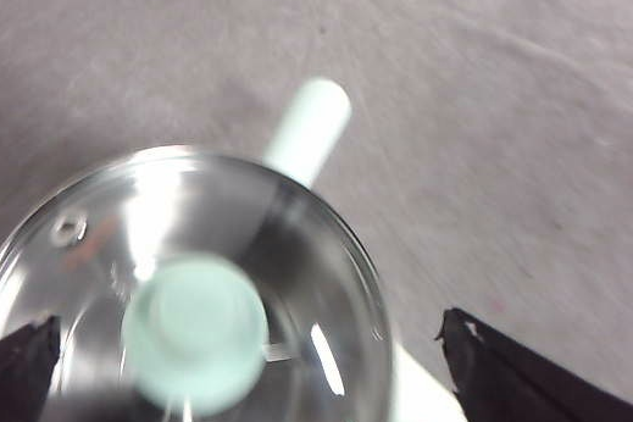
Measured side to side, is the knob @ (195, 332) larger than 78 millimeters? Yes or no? no
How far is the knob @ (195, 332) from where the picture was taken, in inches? 6.6 inches
